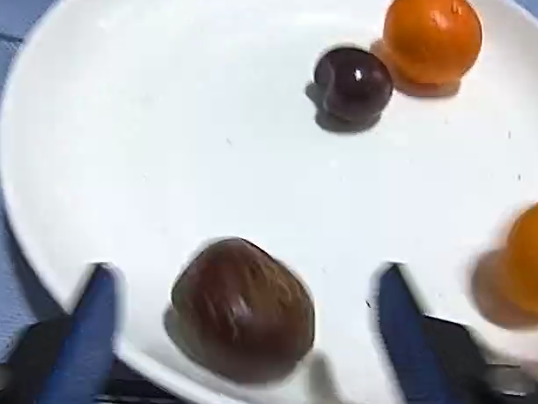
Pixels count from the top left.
The white plate at (164, 125) stays where it is. Does the dark plum need to be moved left or right to reach it?
Answer: left
Is the width of the brown fruit at (241, 323) too great for fingers that open to 0.07 metres?
Answer: No.
Where the brown fruit at (241, 323) is the reference, is the dark plum right or left of it in the photo?
Answer: right
Direction check: does moving the white plate at (164, 125) to the tangerine mean going left or right in the image?
Answer: right
To get the brown fruit at (241, 323) over to the tangerine, would it have to move closer to the camera or farther from the camera?
Answer: farther
The brown fruit at (241, 323) is the goal: which vertical direction on screen gets the dark plum there?
Answer: down
